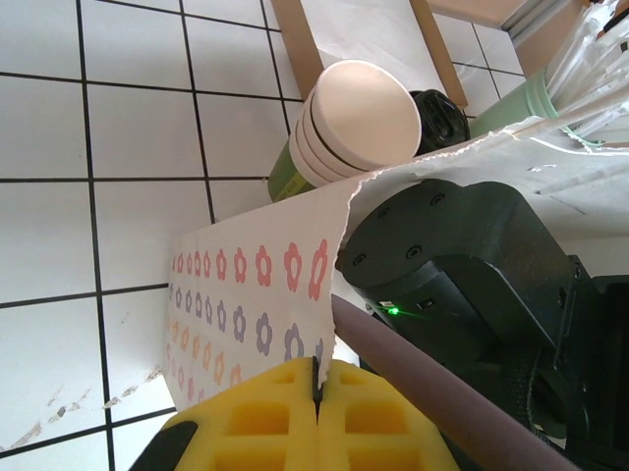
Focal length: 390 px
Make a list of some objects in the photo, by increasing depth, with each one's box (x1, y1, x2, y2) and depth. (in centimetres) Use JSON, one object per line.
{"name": "paper cup", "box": [302, 92, 367, 178], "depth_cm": 27.8}
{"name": "paper cup", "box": [312, 60, 421, 171], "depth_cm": 28.4}
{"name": "paper cup", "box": [294, 119, 345, 183], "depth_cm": 29.1}
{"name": "green cup", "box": [267, 140, 315, 202], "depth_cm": 34.2}
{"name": "plastic-wrapped straw", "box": [546, 0, 618, 100], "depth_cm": 35.2}
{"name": "black plastic lid", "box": [411, 89, 470, 155], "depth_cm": 36.5}
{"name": "plastic-wrapped straw", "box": [588, 114, 629, 144], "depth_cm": 37.4}
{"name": "plastic-wrapped straw", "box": [571, 102, 629, 137], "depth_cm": 37.8}
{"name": "green cup", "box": [470, 69, 558, 138], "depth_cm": 41.0}
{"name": "cardboard box", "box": [272, 0, 468, 108], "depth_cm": 43.9}

